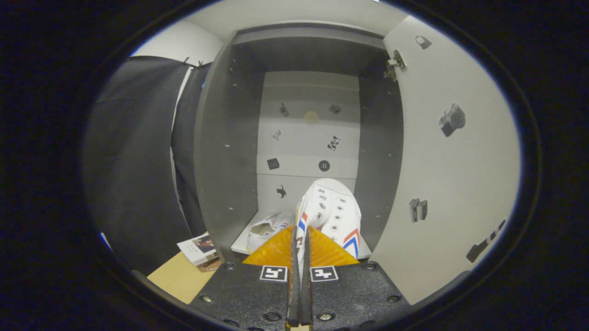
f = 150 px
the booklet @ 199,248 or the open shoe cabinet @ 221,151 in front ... The open shoe cabinet
